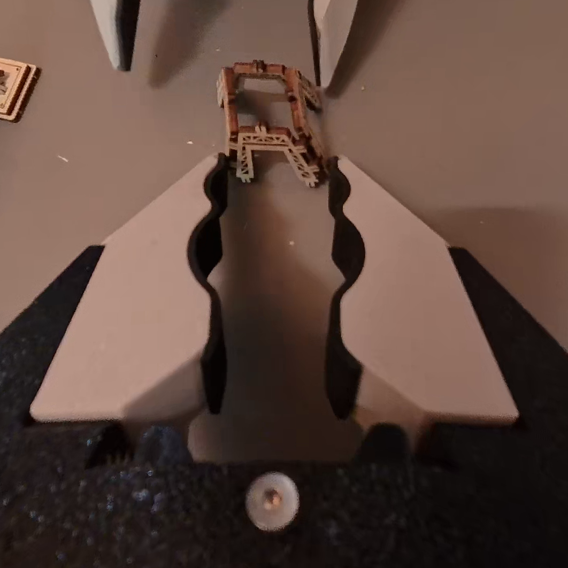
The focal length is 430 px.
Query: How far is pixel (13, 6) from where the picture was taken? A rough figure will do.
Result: It's 17 cm away.
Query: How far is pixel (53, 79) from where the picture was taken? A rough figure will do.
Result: It's 16 cm away.
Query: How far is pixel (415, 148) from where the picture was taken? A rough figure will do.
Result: It's 15 cm away.
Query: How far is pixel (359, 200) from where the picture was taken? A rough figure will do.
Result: It's 11 cm away.
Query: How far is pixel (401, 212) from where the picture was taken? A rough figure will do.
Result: It's 11 cm away.
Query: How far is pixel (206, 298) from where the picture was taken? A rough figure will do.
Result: It's 8 cm away.
